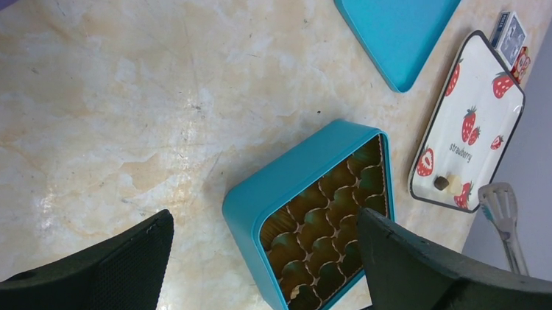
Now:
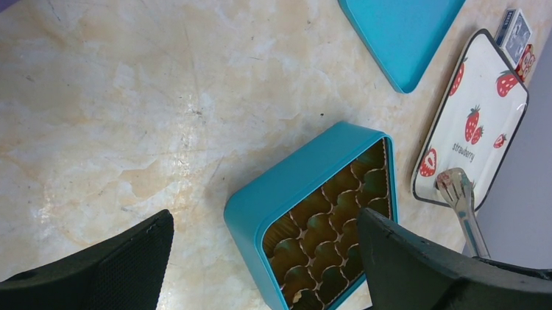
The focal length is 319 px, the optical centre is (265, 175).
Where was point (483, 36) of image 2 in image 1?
[478, 38]
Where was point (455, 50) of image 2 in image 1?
[451, 51]
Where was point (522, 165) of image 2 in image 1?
[520, 166]
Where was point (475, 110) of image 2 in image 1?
[472, 110]
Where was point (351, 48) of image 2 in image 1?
[347, 47]
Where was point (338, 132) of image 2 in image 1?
[335, 130]
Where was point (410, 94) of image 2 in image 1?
[406, 94]
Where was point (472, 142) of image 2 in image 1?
[469, 143]
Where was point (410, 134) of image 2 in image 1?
[406, 133]
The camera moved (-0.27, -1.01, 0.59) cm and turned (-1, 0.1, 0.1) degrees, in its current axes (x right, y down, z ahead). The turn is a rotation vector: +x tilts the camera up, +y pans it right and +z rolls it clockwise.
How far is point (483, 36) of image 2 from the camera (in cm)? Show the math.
Match in image 1: (478, 38)
Lens distortion: small
Without the rotation = (478, 38) rotated by (1, -0.1, -0.1) degrees = (479, 31)
Disparity in y = 31 - 36 = -5 px, too small to triangulate
Depth: about 46.4 cm
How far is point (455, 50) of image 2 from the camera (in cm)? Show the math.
Match in image 1: (451, 51)
Lens distortion: small
Without the rotation = (451, 51) rotated by (1, -0.1, -0.1) degrees = (451, 44)
Disparity in y = 44 - 50 = -6 px, too small to triangulate
Depth: about 45.7 cm
